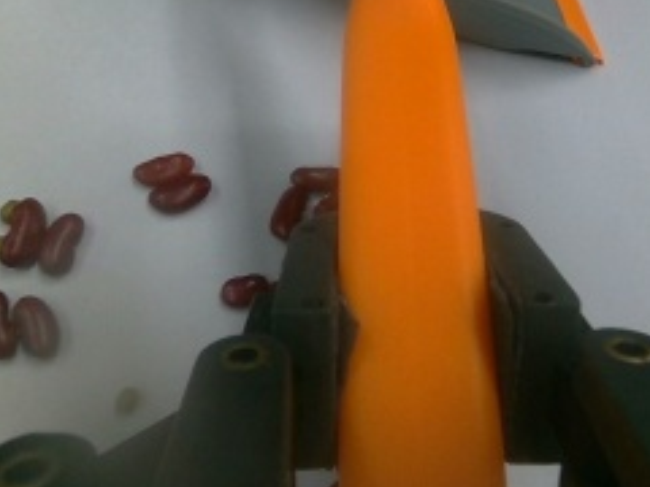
Estimate the camera's range to point (109, 377).

I'd estimate 132 mm.

Estimate the camera's range to point (218, 106).

I'd estimate 173 mm.

Estimate the camera's range to point (629, 90).

I'd estimate 213 mm.

Estimate the camera's range to point (461, 469).

I'd estimate 72 mm.

Estimate the camera's range to point (277, 350).

I'd estimate 73 mm.

Estimate the camera's range to point (326, 196).

I'd estimate 164 mm.

What's the distance to point (199, 404) from the camera position?

I'd say 64 mm.

